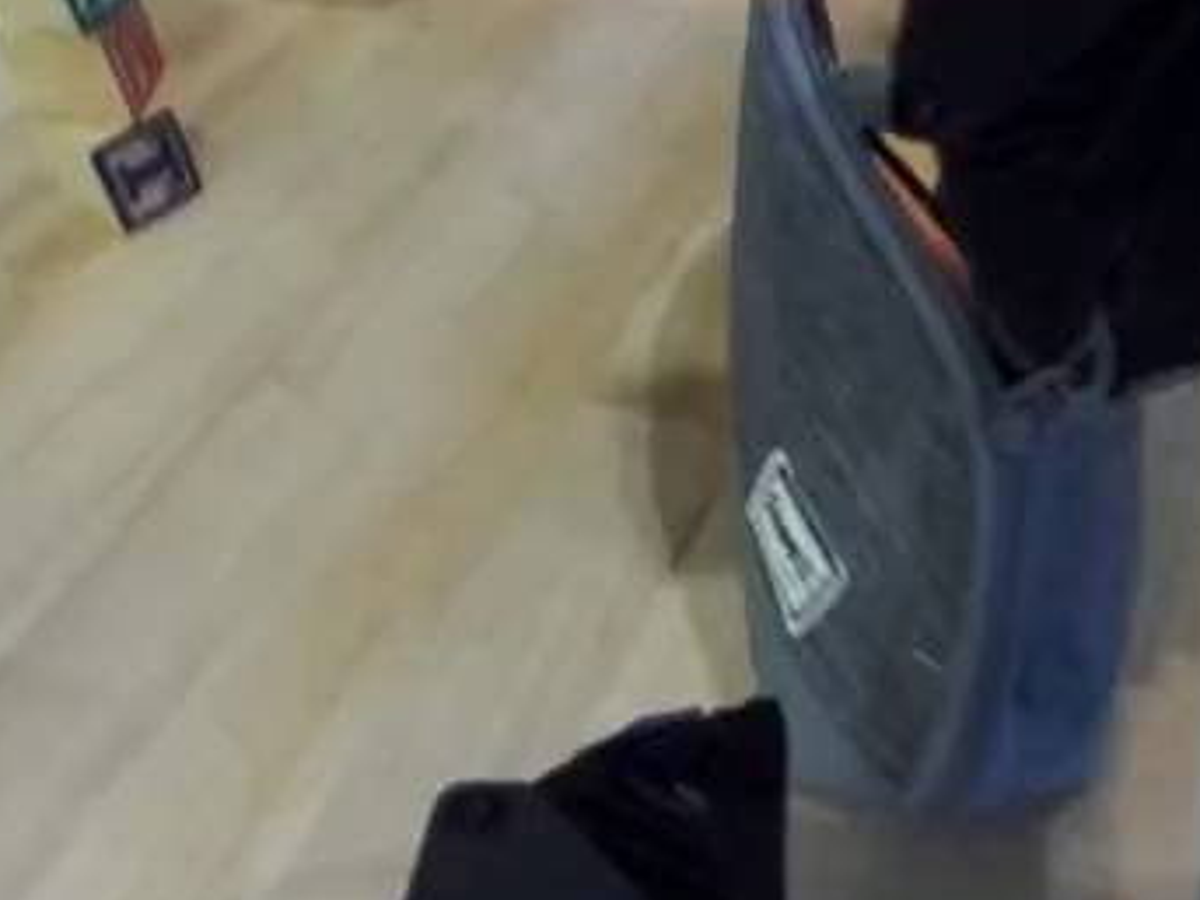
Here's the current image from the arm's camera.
[request] How wide is the small block near (145, 162) from the gripper's point of view?
[reply] 1.1 inches
[request] Tell me how far into the scene the small block near (145, 162) sits, measured from the camera.
[reply] 14.9 inches
